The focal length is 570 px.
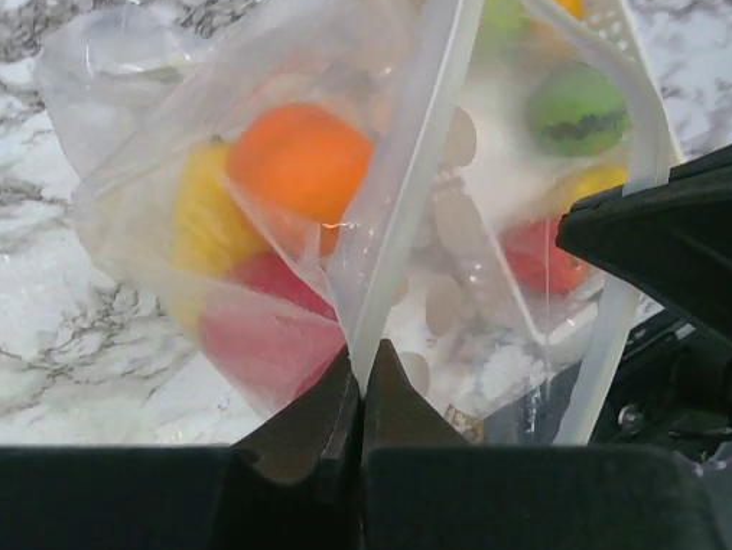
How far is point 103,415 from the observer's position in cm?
38.6

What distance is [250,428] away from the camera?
16.58 inches

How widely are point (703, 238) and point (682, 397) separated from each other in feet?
1.570

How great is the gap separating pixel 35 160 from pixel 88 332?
11.6 centimetres

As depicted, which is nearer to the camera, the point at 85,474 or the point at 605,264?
the point at 85,474

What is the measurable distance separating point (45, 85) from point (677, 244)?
38.3 centimetres

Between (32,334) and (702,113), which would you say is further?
(702,113)

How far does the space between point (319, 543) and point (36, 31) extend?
0.422m

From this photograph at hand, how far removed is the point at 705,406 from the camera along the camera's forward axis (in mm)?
534

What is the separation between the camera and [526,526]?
0.098 ft

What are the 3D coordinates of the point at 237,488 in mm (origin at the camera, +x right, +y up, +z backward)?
(-9, -14, -38)

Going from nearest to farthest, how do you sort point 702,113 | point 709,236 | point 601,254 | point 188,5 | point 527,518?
point 527,518 → point 709,236 → point 601,254 → point 188,5 → point 702,113

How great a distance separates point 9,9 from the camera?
0.368 m

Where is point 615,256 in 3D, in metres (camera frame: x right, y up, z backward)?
(0.081, 0.006, -0.178)

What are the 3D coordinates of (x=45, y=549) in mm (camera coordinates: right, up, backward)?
(-17, -15, -30)

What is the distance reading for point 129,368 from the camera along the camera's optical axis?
392 millimetres

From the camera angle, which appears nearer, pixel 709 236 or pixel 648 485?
pixel 648 485

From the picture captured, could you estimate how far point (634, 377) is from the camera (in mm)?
549

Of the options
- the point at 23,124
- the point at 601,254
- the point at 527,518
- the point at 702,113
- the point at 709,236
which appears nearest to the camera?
the point at 527,518

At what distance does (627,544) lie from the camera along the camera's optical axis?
2.9 centimetres

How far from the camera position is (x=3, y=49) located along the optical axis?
1.205ft

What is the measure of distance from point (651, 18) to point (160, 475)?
2.222 feet

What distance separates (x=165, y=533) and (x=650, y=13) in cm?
68.0
